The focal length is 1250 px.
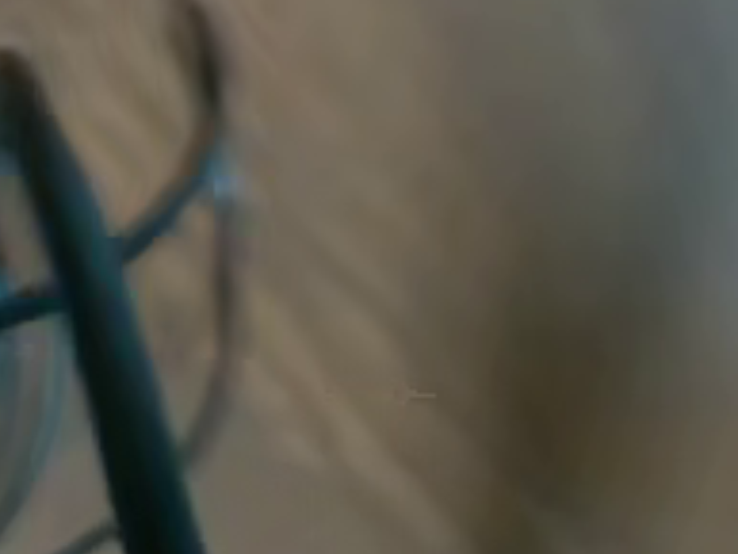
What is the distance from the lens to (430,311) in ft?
1.431

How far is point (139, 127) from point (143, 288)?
0.152 feet

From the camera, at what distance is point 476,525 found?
500 millimetres

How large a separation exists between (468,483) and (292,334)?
0.129m

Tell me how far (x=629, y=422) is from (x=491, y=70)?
20.7 centimetres

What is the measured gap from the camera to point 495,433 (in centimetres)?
48.8

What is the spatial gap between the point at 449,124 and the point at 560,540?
8.75 inches

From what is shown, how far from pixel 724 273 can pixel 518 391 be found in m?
0.142

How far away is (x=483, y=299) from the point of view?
45.5 cm

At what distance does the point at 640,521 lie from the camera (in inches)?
23.51

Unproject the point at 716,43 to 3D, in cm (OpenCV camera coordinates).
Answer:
(13.8, -9.3, 51.1)

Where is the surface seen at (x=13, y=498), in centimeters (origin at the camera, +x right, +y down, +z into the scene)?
(-9.8, 6.1, 33.6)

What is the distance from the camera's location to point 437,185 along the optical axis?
1.372ft

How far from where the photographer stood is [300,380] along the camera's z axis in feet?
1.315

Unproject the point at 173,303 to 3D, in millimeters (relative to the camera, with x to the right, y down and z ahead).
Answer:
(-56, 8, 354)

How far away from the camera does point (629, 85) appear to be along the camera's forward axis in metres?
0.478

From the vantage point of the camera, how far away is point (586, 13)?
17.56 inches
